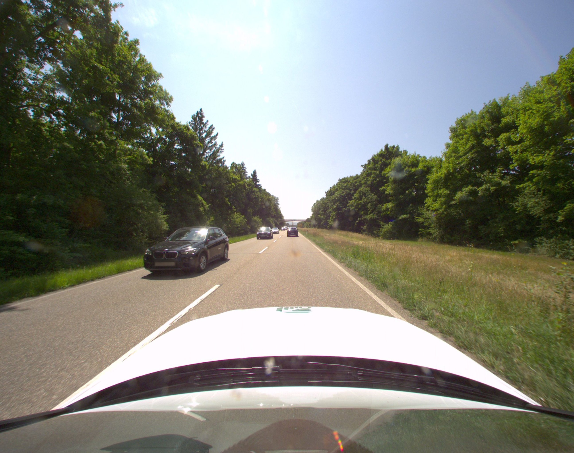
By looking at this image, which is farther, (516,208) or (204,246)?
(516,208)

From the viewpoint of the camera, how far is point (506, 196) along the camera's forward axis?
21.2 meters

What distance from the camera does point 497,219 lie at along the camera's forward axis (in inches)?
691

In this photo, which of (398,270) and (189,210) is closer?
(398,270)

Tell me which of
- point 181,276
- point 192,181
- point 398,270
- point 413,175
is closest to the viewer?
point 181,276

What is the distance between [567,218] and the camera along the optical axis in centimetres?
1353

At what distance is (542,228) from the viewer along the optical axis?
15216mm

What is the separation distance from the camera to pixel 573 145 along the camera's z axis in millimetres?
12083

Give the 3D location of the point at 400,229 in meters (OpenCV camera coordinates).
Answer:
(16.48, 0.71, 32.37)

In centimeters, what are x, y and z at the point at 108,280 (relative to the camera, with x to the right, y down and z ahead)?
(-557, 168, 657)

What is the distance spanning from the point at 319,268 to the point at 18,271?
10128 millimetres

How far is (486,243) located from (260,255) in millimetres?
20438

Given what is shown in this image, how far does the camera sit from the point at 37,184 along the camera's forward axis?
10.0 metres

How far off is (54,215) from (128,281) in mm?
5715

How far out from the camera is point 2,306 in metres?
4.37

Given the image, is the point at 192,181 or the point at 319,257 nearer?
the point at 319,257

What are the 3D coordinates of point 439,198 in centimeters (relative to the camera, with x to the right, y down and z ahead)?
(1558, -280, 2247)

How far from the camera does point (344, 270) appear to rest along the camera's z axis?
744 centimetres

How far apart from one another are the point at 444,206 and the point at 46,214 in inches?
1128

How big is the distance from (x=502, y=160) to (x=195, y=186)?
2897cm

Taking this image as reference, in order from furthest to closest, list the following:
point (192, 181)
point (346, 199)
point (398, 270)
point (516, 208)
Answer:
point (346, 199) > point (192, 181) > point (516, 208) > point (398, 270)

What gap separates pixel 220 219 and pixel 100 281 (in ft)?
83.5

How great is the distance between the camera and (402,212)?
31.0m
